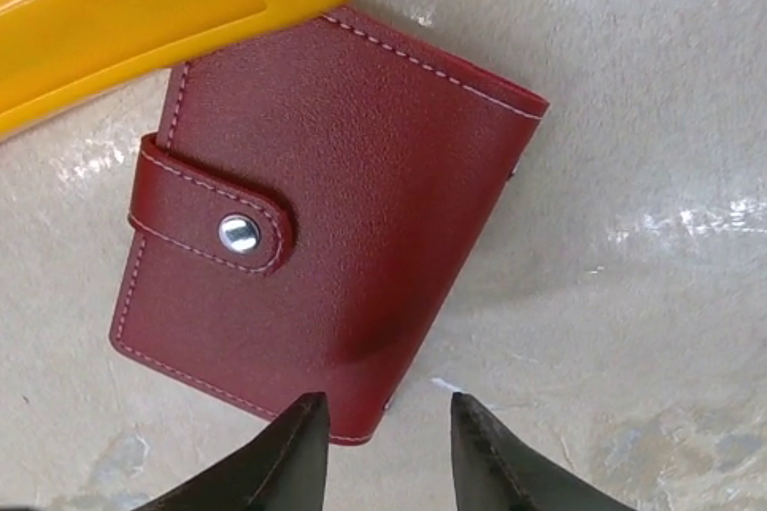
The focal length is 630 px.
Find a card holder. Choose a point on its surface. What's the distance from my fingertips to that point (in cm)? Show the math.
Where the fingertips would meet: pixel (387, 407), depth ≈ 14.9 cm
Card holder: pixel (329, 159), depth ≈ 13.4 cm
Forward = object depth - fingertip depth = 13.4 - 14.9 = -1.5 cm
Right of the fingertips ≈ -1.2 cm
Down from the fingertips ≈ -5.5 cm
Total distance = sqrt(forward^2 + right^2 + down^2) = sqrt((-1.5)^2 + (-1.2)^2 + (-5.5)^2) = 5.8 cm
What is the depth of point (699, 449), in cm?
18.7
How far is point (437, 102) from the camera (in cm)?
12.7
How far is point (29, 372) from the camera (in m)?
0.200
